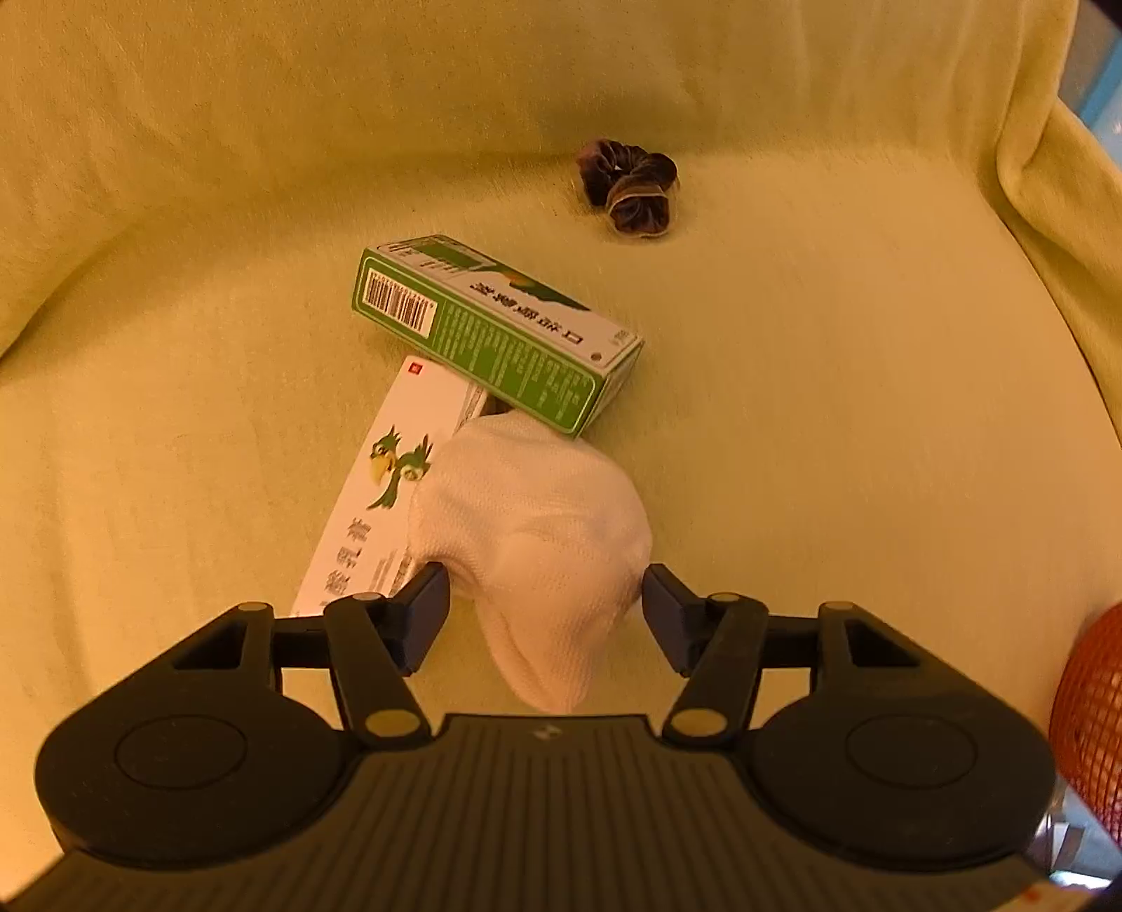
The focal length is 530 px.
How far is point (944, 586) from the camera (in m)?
0.21
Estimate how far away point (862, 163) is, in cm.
32.8
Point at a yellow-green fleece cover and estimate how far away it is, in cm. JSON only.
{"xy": [806, 392], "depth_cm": 24.5}
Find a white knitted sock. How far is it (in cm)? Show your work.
Position in the image: (532, 532)
Edge pixels: (412, 497), (628, 610)
Apparent size = √((628 - 412)² + (610 - 497)²) = 244 px
Real size ≈ 7.3 cm
Depth = focal length · real size / apparent size = 530 · 7.3 / 244 = 15.9 cm
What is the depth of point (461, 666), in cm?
19.2
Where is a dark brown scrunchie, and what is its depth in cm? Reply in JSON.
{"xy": [631, 189], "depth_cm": 24.5}
